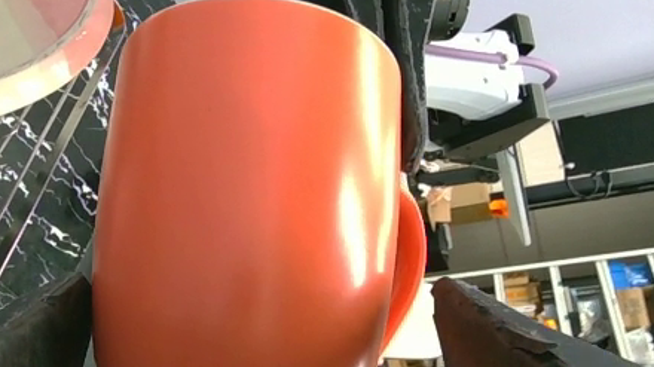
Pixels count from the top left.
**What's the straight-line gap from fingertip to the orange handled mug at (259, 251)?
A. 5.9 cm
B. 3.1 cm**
B. 3.1 cm

